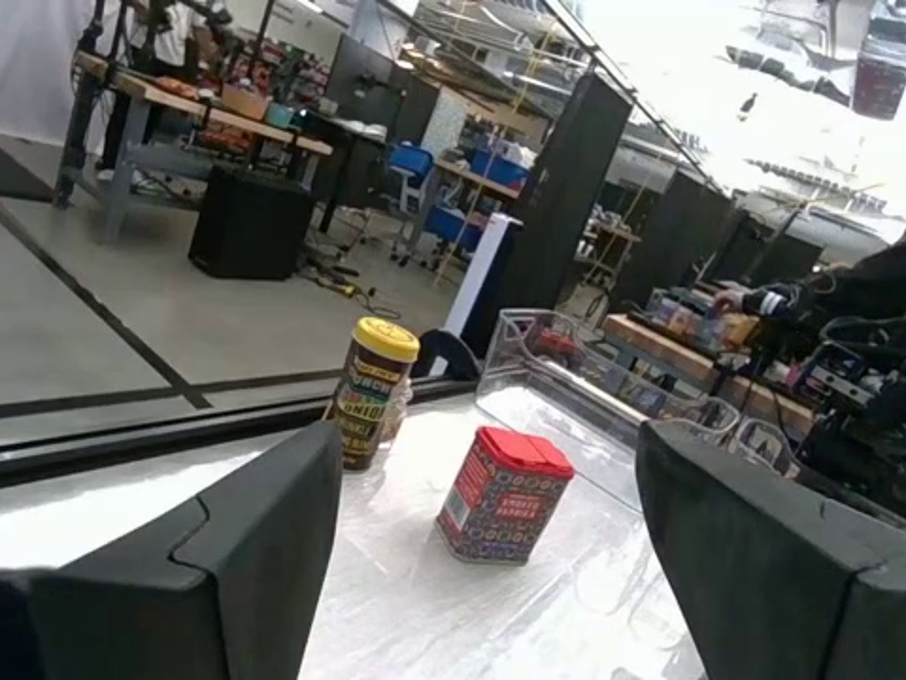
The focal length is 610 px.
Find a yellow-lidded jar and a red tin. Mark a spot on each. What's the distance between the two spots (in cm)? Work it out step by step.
Yellow-lidded jar: pixel (376, 393), depth ≈ 43.8 cm
Red tin: pixel (503, 495), depth ≈ 40.1 cm
Gap across the image ≈ 10.8 cm
Depth gap = 43.8 − 40.1 = 3.7 cm
Straight-line distance = √(gap across the image² + depth gap²) = √(10.8² + 3.7²) = 11.4 cm
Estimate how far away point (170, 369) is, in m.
2.286
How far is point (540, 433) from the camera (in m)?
0.672
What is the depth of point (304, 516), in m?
0.084
